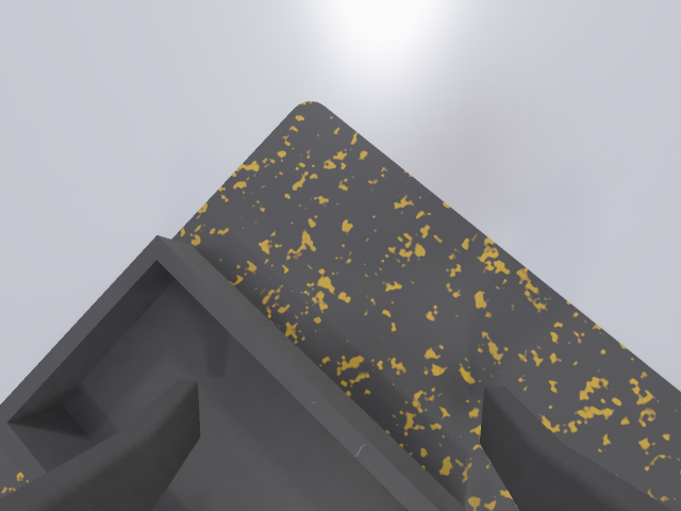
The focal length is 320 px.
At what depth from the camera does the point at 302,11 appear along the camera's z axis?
0.160 m

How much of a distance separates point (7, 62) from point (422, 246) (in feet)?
0.787

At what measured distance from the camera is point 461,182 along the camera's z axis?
14.1 centimetres

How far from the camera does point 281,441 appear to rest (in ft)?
0.421

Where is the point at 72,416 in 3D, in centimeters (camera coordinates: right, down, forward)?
(-11.6, 7.0, 13.7)

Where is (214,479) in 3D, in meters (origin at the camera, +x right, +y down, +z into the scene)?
(-0.051, 0.091, 0.129)

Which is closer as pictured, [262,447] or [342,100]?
[262,447]

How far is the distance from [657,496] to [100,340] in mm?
222

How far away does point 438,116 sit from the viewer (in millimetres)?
146

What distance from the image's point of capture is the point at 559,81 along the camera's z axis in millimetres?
144

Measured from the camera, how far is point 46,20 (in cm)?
17.2

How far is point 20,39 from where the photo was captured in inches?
6.77

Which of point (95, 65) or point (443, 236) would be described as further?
point (95, 65)

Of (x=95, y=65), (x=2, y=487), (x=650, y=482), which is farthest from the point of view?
(x=95, y=65)

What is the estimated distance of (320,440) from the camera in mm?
127

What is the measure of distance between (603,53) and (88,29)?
0.844ft

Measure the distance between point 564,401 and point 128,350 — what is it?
0.599 feet
